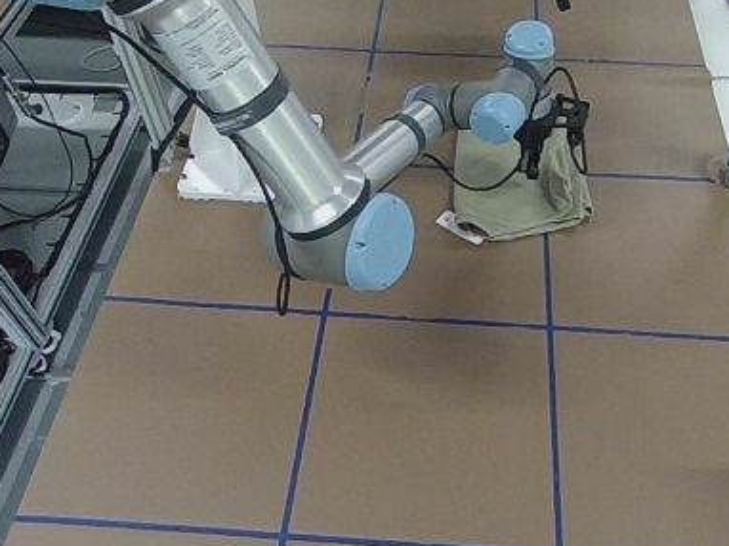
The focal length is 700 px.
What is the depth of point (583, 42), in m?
1.735
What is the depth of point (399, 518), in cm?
103.7
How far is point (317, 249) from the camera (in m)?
0.821
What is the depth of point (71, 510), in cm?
104.0
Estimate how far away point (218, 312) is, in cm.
125.7
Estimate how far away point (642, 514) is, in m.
1.042
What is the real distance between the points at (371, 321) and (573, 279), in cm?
38.5
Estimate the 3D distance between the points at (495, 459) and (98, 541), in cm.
59.5
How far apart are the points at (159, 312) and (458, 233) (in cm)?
57.2
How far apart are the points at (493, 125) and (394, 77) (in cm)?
67.4
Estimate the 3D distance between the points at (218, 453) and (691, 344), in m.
0.812
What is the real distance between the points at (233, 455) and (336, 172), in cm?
51.5
